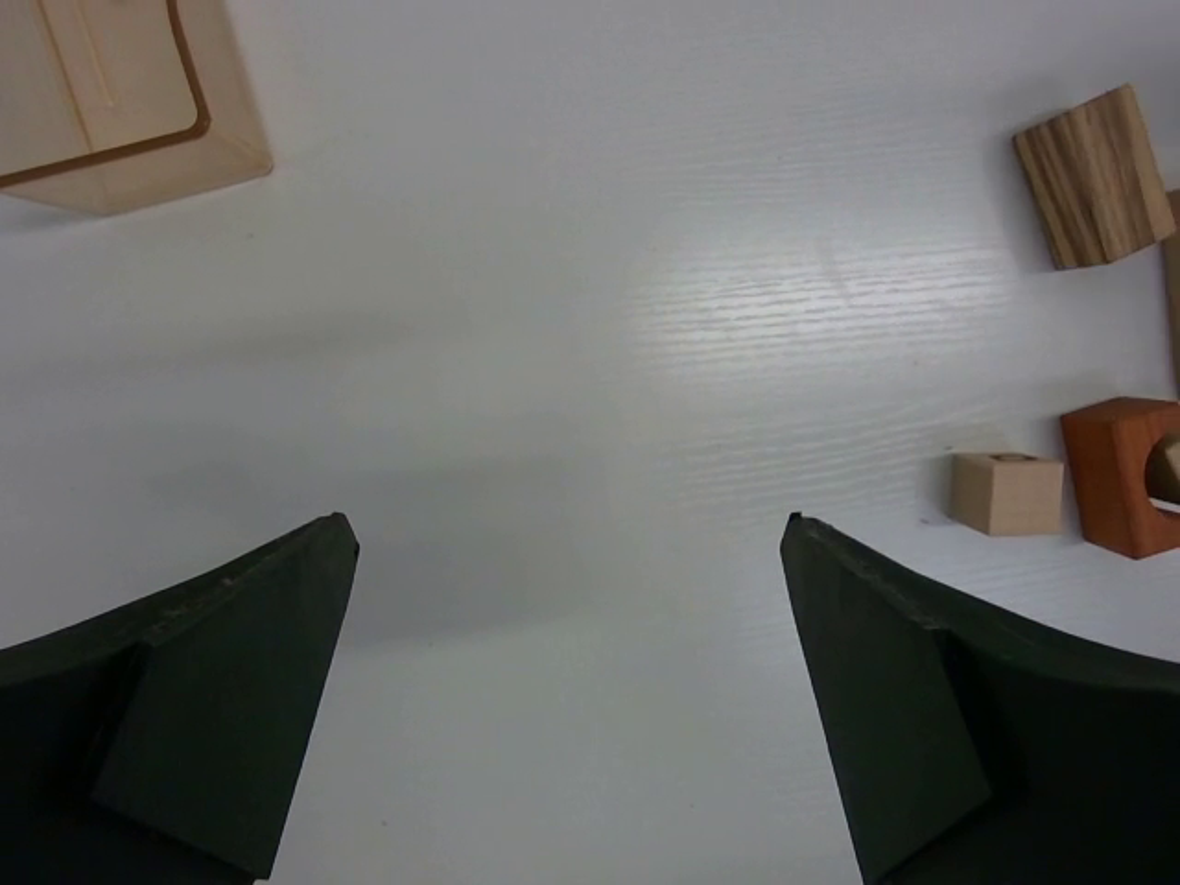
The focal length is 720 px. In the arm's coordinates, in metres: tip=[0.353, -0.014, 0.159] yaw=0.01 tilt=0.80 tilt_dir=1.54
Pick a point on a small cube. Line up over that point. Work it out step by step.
Small cube: at (1007, 493)
Spot straight below the gripper: (563, 461)
Error right in the picture: about 0.174 m
Error up in the picture: about -0.013 m
Picture right, in the arm's axes = (cos(yaw), sin(yaw)) = (cos(0.01), sin(0.01)) = (1.000, 0.010)
Picture up, in the arm's axes = (-sin(yaw), cos(yaw)) = (-0.010, 1.000)
Move = error right * picture right + error up * picture up = 0.174 * (1.000, 0.010) + (-0.013) * (-0.010, 1.000) = (0.174, -0.011) m
Target = tip + move = (0.353, -0.014) + (0.174, -0.011) = (0.527, -0.025) m
Length of the move = sqrt(0.174^2 + (-0.011)^2) = 0.174 m
Lined up before the move (within 0.02 m)? 0.174 >= 0.02, so no
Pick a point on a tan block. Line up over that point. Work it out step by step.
Tan block: at (1094, 176)
Spot straight below the gripper: (563, 461)
Error right in the picture: about 0.199 m
Error up in the picture: about 0.108 m
Picture right, in the arm's axes = (cos(yaw), sin(yaw)) = (cos(0.01), sin(0.01)) = (1.000, 0.010)
Picture up, in the arm's axes = (-sin(yaw), cos(yaw)) = (-0.010, 1.000)
Move = error right * picture right + error up * picture up = 0.199 * (1.000, 0.010) + 0.108 * (-0.010, 1.000) = (0.198, 0.110) m
Target = tip + move = (0.353, -0.014) + (0.198, 0.110) = (0.551, 0.096) m
Length of the move = sqrt(0.198^2 + 0.110^2) = 0.227 m
Lined up before the move (within 0.02 m)? 0.227 >= 0.02, so no
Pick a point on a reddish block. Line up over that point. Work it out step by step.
Reddish block: at (1125, 476)
Spot straight below the gripper: (563, 461)
Error right in the picture: about 0.224 m
Error up in the picture: about -0.007 m
Picture right, in the arm's axes = (cos(yaw), sin(yaw)) = (cos(0.01), sin(0.01)) = (1.000, 0.010)
Picture up, in the arm's axes = (-sin(yaw), cos(yaw)) = (-0.010, 1.000)
Move = error right * picture right + error up * picture up = 0.224 * (1.000, 0.010) + (-0.007) * (-0.010, 1.000) = (0.224, -0.005) m
Target = tip + move = (0.353, -0.014) + (0.224, -0.005) = (0.577, -0.019) m
Length of the move = sqrt(0.224^2 + (-0.005)^2) = 0.224 m
Lined up before the move (within 0.02 m)? 0.224 >= 0.02, so no
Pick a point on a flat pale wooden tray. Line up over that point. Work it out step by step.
Flat pale wooden tray: at (111, 93)
Spot straight below the gripper: (563, 461)
Error right in the picture: about -0.169 m
Error up in the picture: about 0.143 m
Picture right, in the arm's axes = (cos(yaw), sin(yaw)) = (cos(0.01), sin(0.01)) = (1.000, 0.010)
Picture up, in the arm's axes = (-sin(yaw), cos(yaw)) = (-0.010, 1.000)
Move = error right * picture right + error up * picture up = -0.169 * (1.000, 0.010) + 0.143 * (-0.010, 1.000) = (-0.170, 0.141) m
Target = tip + move = (0.353, -0.014) + (-0.170, 0.141) = (0.183, 0.127) m
Length of the move = sqrt((-0.170)^2 + 0.141^2) = 0.221 m
Lined up before the move (within 0.02 m)? 0.221 >= 0.02, so no
